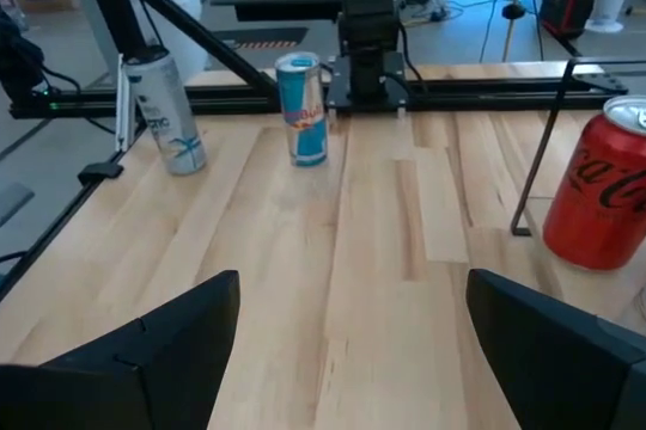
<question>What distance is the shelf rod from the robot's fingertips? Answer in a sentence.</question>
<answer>The gap is 31 centimeters.</answer>
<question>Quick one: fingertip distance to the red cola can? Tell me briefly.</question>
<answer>23 centimeters, roughly.</answer>
